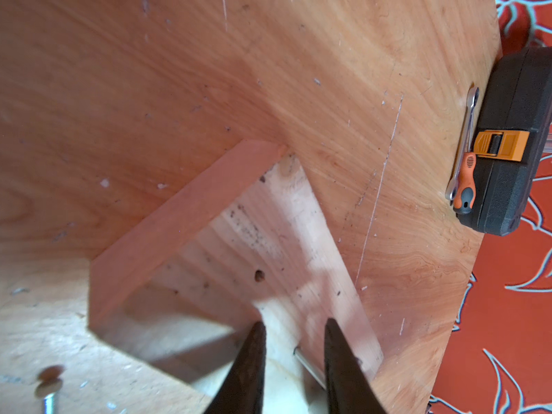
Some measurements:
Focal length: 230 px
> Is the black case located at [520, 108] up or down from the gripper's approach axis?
up
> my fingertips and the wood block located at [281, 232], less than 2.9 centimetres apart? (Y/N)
N
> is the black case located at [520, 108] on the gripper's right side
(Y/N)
Y
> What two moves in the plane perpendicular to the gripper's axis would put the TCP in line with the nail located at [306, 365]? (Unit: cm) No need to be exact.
right by 1 centimetre and down by 4 centimetres
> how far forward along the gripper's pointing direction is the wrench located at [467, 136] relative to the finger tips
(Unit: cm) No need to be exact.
26 centimetres
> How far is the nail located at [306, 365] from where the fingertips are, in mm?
39 millimetres
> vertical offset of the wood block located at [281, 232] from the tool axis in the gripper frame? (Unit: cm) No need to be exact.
up by 4 centimetres
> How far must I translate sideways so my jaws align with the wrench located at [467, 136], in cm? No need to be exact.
right by 24 centimetres
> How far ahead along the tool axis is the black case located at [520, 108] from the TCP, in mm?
273 millimetres
